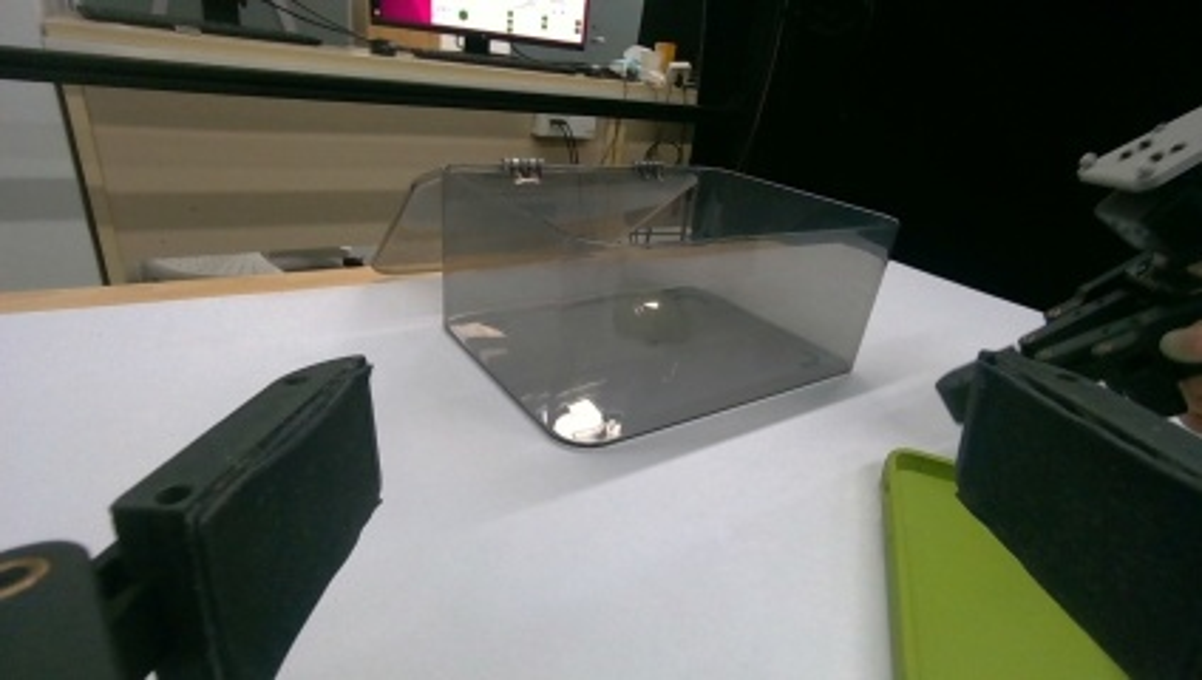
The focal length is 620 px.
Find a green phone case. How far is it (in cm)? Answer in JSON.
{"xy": [979, 624], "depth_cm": 20.8}
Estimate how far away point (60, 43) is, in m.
1.008
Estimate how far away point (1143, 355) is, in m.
0.247
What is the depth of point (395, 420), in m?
0.287
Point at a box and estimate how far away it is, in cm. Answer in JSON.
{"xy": [661, 290], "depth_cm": 26.4}
